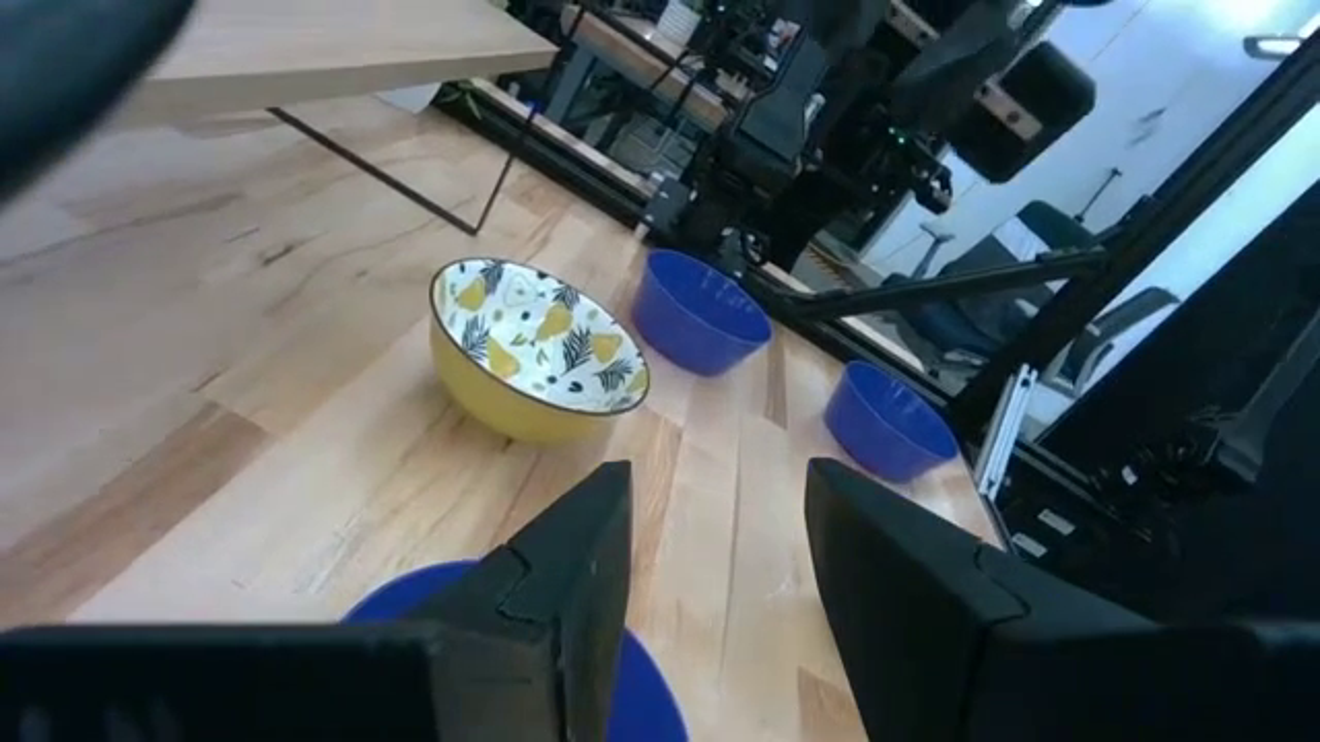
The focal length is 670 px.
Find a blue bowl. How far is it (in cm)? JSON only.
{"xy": [681, 328], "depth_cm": 50.2}
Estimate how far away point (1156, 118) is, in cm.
359.7
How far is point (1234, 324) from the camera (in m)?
2.273
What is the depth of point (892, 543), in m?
0.076
